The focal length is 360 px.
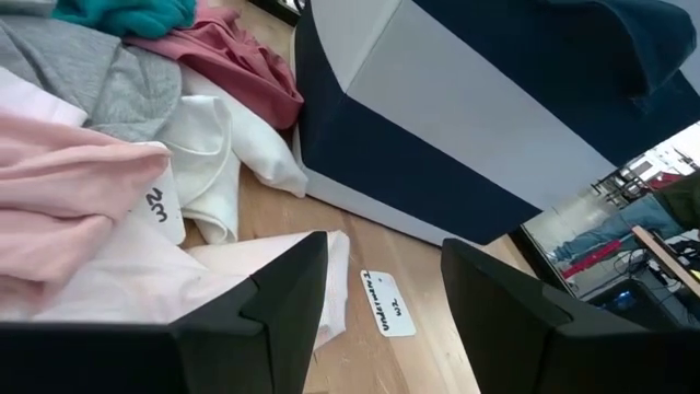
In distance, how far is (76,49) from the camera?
171 millimetres

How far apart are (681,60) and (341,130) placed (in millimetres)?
195

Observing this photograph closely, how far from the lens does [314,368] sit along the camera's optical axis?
188mm

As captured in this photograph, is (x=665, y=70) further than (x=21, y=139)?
Yes

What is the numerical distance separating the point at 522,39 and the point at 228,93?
184mm

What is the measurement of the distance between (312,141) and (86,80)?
0.13 metres

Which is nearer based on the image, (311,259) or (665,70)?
(311,259)

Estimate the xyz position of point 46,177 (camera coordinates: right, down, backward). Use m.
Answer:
(-0.093, -0.006, -0.108)

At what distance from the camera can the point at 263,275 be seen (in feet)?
0.24

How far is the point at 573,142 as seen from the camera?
26.3 centimetres

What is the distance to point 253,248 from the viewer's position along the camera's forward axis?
7.75 inches

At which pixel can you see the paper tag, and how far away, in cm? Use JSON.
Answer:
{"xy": [385, 304], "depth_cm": 25.4}

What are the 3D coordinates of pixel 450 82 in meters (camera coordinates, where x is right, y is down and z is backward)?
(0.064, -0.072, -0.218)

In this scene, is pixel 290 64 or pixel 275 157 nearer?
pixel 275 157

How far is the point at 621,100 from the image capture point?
0.773ft

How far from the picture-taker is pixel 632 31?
0.590 ft

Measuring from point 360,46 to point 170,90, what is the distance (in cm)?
11.0

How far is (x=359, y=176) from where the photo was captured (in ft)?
0.89
